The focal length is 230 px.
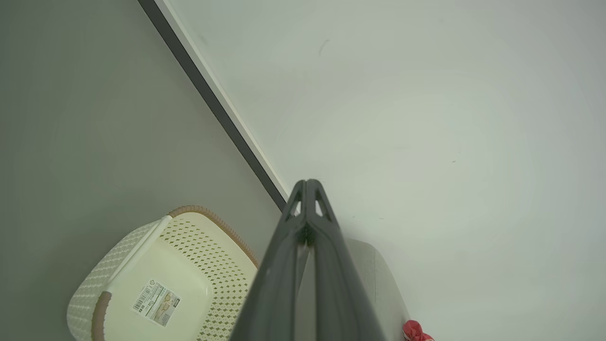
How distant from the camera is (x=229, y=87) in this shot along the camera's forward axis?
1.949ft

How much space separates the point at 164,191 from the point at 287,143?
33.9 cm

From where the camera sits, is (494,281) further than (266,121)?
Yes

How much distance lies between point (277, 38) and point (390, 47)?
24.6cm

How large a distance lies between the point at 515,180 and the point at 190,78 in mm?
934

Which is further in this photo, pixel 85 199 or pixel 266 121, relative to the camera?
pixel 266 121

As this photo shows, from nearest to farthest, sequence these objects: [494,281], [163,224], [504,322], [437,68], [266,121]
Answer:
1. [163,224]
2. [437,68]
3. [266,121]
4. [494,281]
5. [504,322]

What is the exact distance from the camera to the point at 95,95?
398 millimetres

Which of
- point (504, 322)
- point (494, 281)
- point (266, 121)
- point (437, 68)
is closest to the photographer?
point (437, 68)

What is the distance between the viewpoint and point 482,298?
3.332 ft

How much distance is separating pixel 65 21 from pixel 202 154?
0.347 meters

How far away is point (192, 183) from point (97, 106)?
0.762 ft

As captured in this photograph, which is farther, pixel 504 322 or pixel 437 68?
pixel 504 322

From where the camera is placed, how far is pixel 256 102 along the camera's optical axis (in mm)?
609

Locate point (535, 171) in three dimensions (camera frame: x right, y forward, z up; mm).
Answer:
(636, 599, 25)

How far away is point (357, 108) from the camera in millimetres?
573

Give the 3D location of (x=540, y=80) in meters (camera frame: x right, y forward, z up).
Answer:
(0.515, 0.467, 0.216)

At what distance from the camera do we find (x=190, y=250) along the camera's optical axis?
47.2cm

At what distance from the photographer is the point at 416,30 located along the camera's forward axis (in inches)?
17.77

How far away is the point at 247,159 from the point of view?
73.4 centimetres

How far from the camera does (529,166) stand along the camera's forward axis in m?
0.593

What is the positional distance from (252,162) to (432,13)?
0.584 m

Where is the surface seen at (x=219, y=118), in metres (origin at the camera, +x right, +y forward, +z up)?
(-0.238, 0.653, 0.178)
